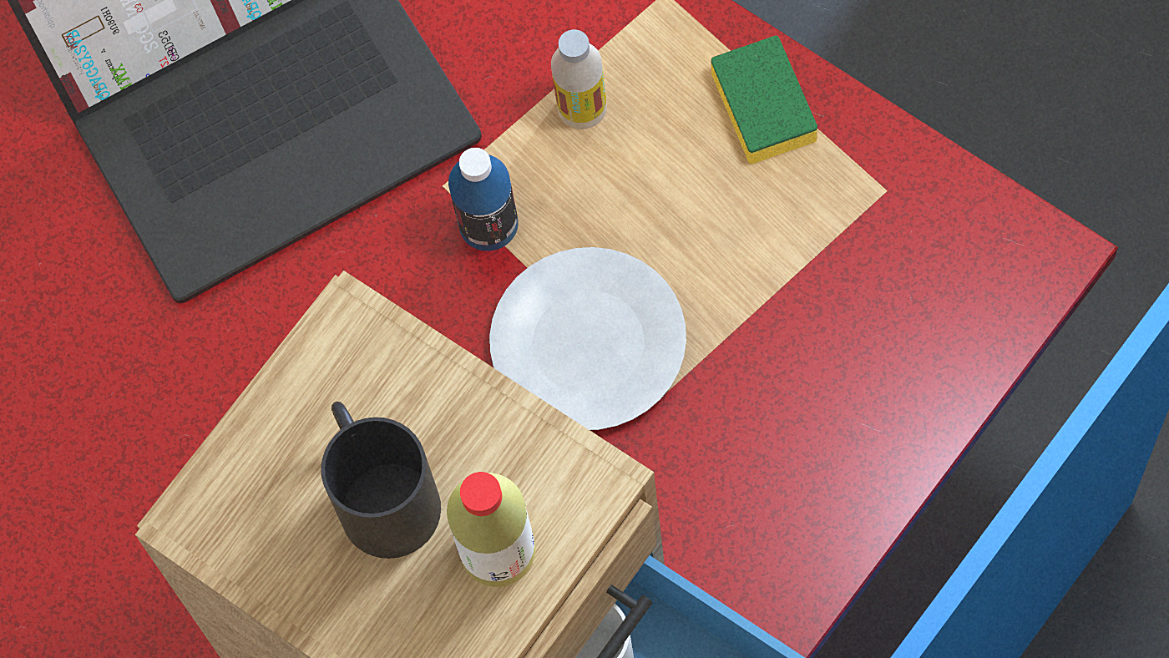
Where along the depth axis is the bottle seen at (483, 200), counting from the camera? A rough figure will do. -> 2.7 m
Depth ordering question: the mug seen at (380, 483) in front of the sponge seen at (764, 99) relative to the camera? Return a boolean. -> true
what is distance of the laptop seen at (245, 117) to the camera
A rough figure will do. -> 2.8 m
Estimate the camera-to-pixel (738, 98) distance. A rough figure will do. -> 2.8 m
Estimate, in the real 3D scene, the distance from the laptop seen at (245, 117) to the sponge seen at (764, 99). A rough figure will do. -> 0.5 m
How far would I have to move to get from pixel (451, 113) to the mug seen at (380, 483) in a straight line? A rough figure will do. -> 0.7 m
